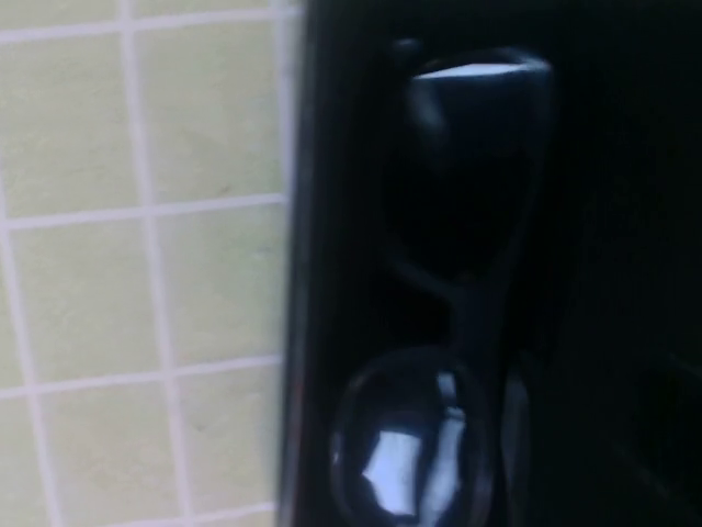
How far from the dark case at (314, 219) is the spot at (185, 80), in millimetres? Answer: 48 millimetres
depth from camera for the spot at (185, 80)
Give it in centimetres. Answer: 17.2 centimetres
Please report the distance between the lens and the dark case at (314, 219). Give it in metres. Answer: 0.176 metres
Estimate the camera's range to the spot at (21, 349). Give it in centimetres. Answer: 18.7 centimetres
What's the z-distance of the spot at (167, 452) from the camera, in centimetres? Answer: 19.7 centimetres
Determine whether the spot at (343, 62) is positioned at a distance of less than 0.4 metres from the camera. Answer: yes
